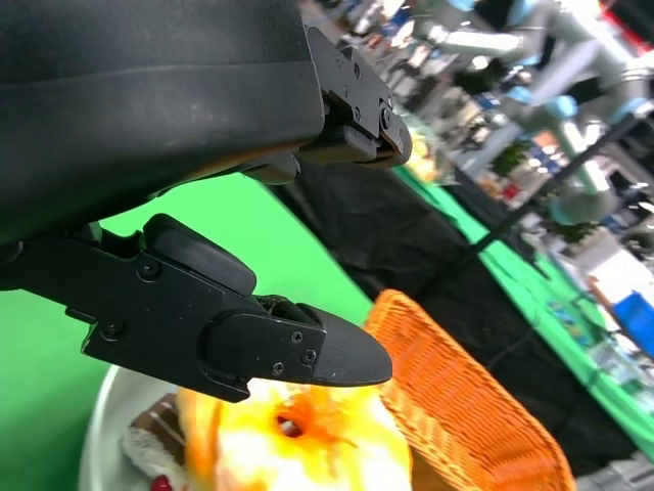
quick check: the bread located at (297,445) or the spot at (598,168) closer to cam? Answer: bread located at (297,445)
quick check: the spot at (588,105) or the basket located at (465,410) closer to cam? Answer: basket located at (465,410)
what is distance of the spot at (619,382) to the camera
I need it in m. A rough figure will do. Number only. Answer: 0.89
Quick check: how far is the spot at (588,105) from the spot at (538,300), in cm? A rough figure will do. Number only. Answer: 95
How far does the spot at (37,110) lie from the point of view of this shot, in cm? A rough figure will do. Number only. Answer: 4
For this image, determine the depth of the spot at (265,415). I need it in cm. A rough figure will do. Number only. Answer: 20
